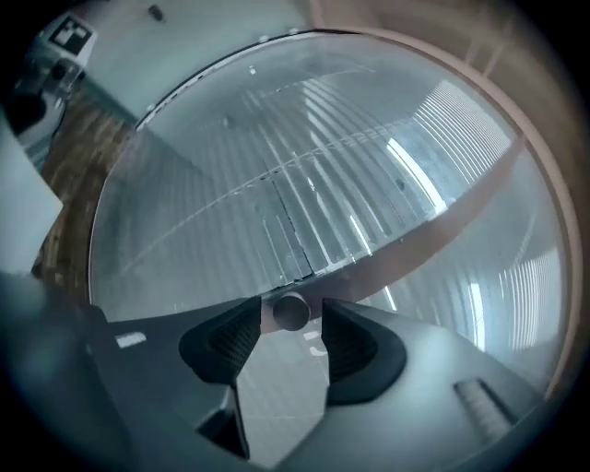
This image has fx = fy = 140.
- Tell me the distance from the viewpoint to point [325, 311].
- 0.082 meters
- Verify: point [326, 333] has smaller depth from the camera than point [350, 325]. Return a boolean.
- False
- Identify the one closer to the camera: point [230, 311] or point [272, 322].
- Point [230, 311]
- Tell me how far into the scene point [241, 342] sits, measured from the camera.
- 0.069 meters
